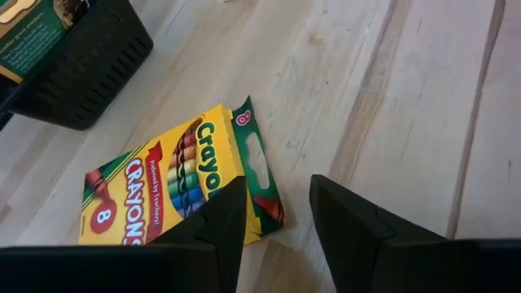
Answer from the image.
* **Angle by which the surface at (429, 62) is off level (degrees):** 0
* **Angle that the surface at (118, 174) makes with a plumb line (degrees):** 88
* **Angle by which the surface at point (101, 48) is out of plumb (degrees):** 15
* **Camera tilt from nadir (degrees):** 35
